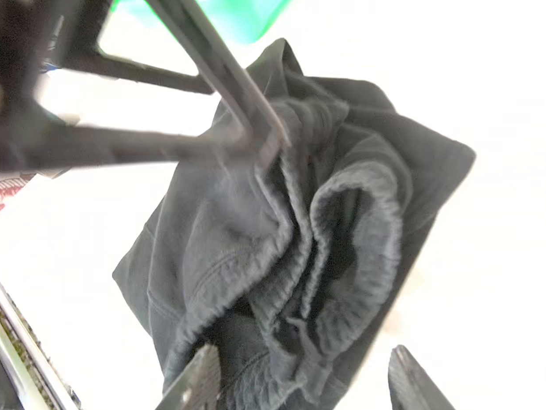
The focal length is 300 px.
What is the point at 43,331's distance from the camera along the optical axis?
1.220ft

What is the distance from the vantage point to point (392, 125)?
0.239 meters

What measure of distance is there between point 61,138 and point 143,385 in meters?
0.273

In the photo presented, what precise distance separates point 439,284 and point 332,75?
258 millimetres

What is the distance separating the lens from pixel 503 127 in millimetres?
230

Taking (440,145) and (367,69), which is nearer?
(440,145)

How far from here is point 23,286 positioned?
0.434 meters

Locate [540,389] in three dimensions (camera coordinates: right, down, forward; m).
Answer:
(0.152, 0.098, 0.157)

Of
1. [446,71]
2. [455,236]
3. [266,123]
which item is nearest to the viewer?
[266,123]

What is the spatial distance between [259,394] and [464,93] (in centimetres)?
28.8

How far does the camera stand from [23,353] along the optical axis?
373 millimetres

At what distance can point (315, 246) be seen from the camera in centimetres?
17.9

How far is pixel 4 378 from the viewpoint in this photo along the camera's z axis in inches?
14.06

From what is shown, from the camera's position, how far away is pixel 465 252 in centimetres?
20.5

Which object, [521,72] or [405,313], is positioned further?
[521,72]

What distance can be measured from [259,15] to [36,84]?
0.452 m

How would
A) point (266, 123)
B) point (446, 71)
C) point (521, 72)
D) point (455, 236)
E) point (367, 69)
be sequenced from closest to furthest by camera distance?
point (266, 123) → point (455, 236) → point (521, 72) → point (446, 71) → point (367, 69)

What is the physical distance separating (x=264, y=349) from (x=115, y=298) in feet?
0.734

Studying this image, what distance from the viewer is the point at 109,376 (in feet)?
0.988

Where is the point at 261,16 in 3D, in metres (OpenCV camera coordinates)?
(-0.016, -0.269, 0.444)

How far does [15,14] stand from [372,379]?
230 millimetres

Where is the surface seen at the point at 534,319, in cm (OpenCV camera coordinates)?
(16.2, 6.6, 17.1)

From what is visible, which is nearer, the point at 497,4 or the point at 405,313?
the point at 405,313
